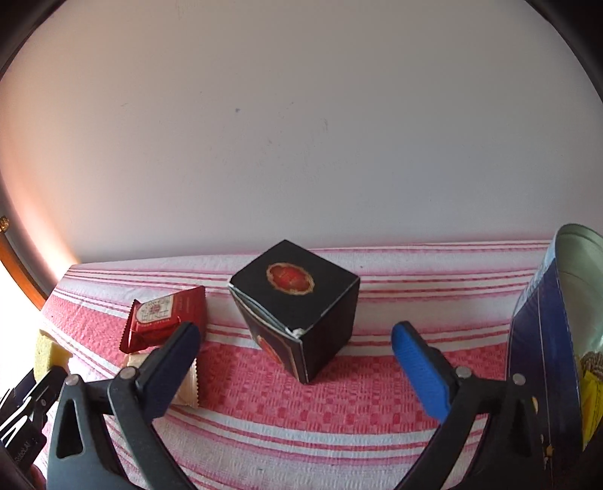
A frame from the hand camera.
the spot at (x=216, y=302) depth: 18.8 cm
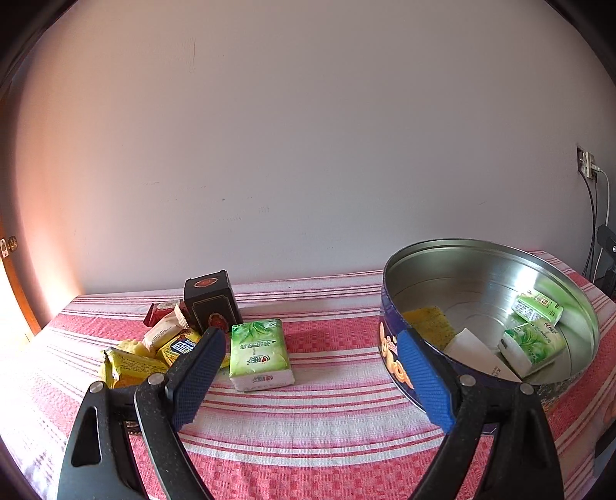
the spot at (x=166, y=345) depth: 21.1 cm
